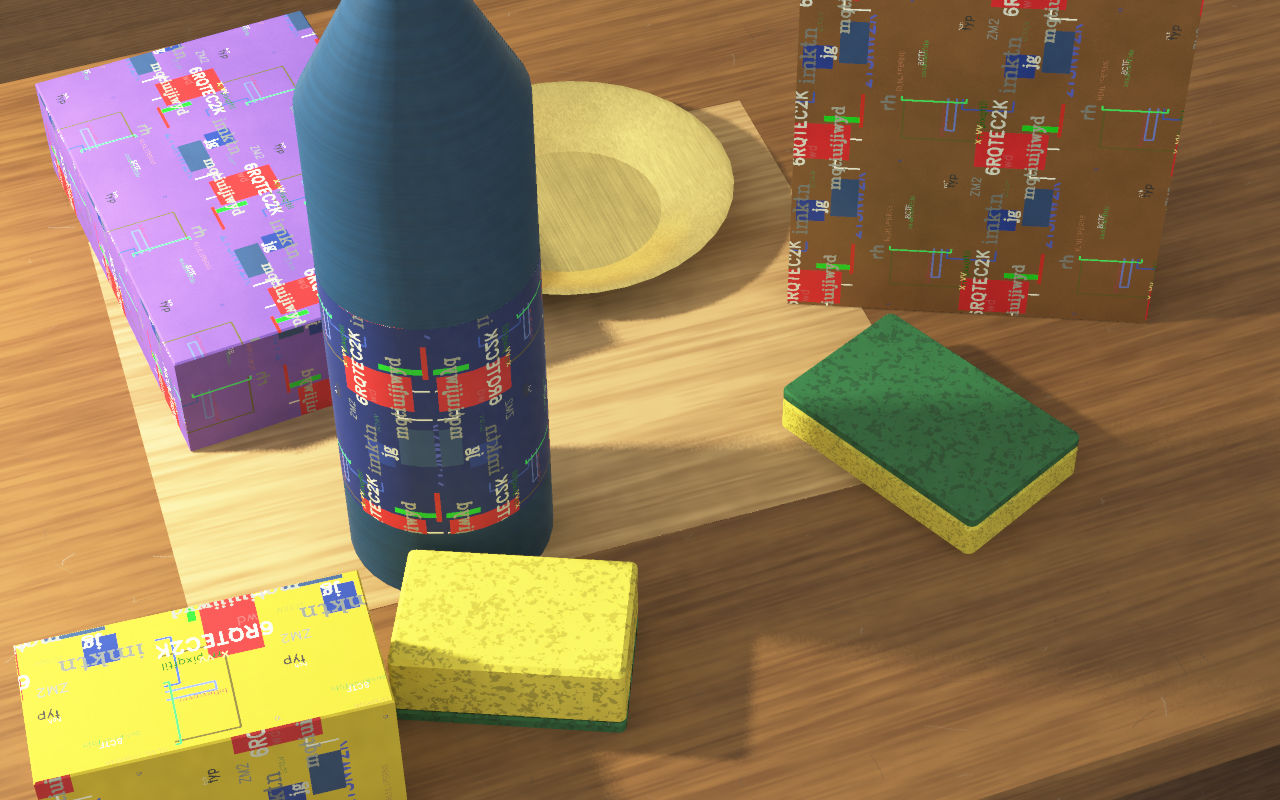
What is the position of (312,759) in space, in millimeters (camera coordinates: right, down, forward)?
(-121, 133, 933)

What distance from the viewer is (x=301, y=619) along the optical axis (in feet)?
3.122

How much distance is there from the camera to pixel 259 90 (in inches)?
47.91

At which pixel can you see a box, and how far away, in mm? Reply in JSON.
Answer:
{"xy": [202, 219], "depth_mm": 1149}

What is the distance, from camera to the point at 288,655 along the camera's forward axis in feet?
3.082

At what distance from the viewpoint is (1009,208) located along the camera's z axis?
3.714ft

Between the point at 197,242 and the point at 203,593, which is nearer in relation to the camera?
the point at 203,593

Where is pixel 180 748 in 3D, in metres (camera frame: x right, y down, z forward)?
(-0.166, 0.126, 0.909)

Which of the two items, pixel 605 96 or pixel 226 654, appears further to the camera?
pixel 605 96

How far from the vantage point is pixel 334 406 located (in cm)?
101.9

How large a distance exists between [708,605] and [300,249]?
25.1cm

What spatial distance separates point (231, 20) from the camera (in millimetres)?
2667

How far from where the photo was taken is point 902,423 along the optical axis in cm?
109.5

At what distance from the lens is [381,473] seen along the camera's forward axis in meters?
1.013

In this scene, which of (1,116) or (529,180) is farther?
(1,116)

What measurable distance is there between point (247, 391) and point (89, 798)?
0.249m

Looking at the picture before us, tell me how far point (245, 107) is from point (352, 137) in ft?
1.076

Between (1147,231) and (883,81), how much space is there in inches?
5.72
